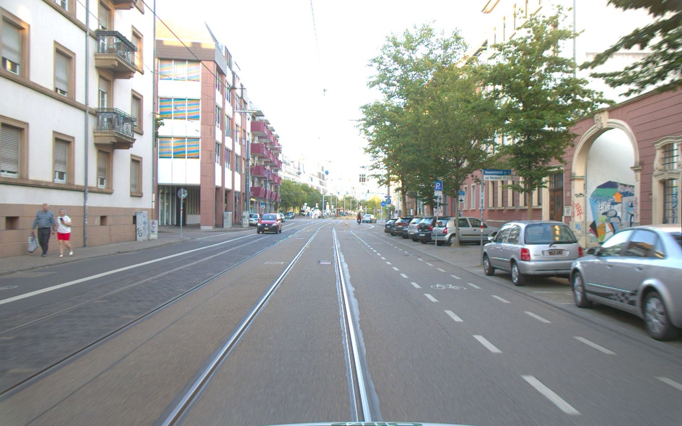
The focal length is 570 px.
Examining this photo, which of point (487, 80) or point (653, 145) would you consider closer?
point (487, 80)

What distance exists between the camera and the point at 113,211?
27116mm

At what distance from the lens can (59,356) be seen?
6216 millimetres

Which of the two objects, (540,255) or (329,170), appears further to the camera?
(329,170)

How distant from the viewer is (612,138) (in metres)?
26.1

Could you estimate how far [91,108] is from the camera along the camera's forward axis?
80.5 ft

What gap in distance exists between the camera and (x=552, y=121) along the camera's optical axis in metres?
15.6

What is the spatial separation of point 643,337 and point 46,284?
11.8 meters

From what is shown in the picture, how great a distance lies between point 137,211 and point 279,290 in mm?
21435

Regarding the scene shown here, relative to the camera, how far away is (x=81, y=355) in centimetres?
628

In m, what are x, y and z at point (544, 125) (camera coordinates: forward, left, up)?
(15.93, -5.48, 2.24)

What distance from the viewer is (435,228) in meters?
29.5

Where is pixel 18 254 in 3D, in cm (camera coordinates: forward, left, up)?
(1881, 1077, -140)

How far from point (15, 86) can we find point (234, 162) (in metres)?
44.7

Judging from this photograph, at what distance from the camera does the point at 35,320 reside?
8.44m

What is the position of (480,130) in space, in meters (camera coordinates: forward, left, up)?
(26.55, -6.17, 3.49)

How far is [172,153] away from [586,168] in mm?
37119

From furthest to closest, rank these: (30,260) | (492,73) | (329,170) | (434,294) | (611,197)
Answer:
(329,170), (611,197), (30,260), (492,73), (434,294)

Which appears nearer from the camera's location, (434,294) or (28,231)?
(434,294)

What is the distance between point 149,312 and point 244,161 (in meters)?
64.0

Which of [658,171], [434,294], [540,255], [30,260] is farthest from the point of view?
[658,171]

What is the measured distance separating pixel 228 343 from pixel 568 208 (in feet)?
75.2

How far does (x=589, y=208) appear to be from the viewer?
26064mm
